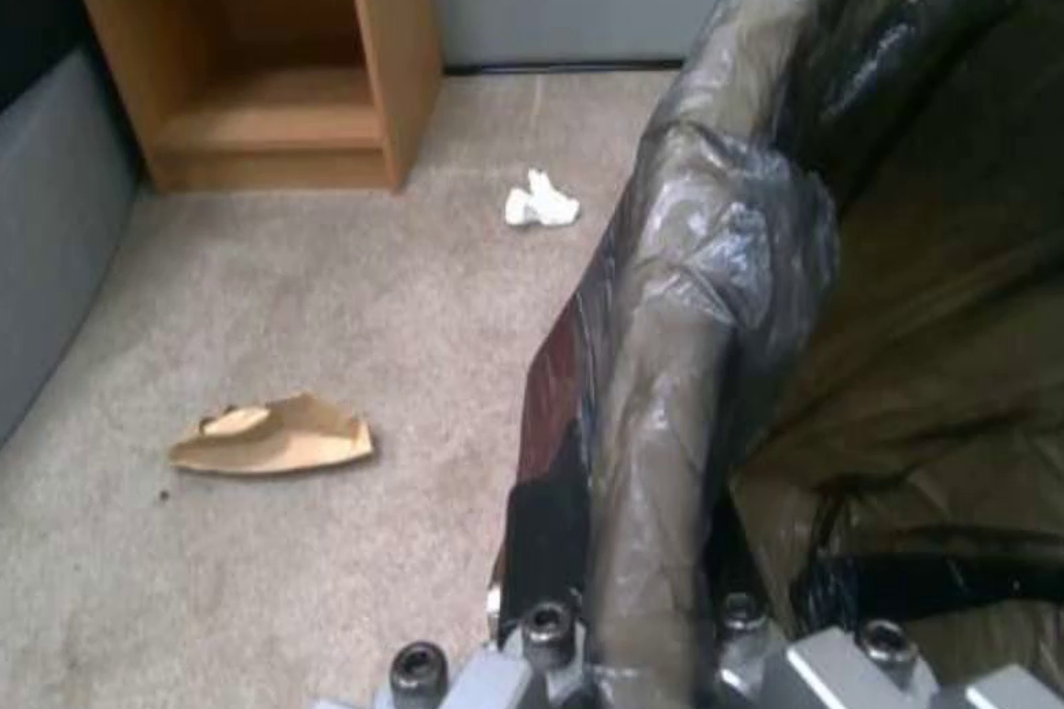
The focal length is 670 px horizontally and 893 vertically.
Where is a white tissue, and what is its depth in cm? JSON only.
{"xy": [551, 208], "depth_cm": 97.5}
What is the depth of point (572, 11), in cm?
118.0
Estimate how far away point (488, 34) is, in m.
1.219
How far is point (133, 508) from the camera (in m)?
0.746
